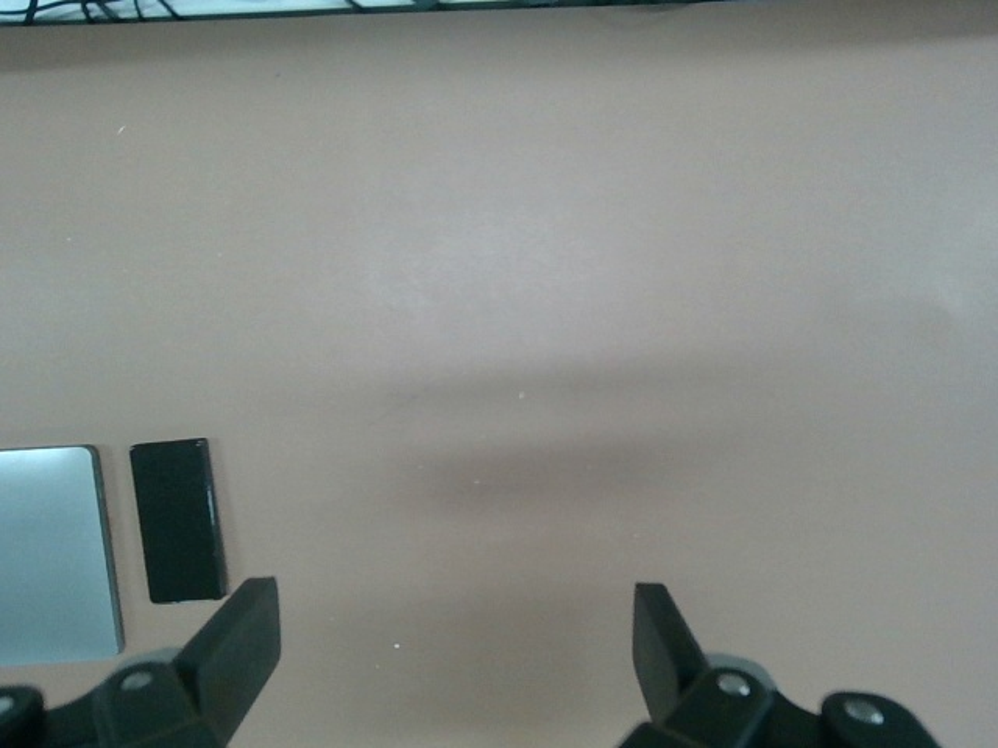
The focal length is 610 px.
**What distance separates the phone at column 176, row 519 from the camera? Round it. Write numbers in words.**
fifty-seven centimetres

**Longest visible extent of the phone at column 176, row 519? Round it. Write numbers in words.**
sixteen centimetres

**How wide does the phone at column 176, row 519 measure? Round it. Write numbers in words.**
seven centimetres

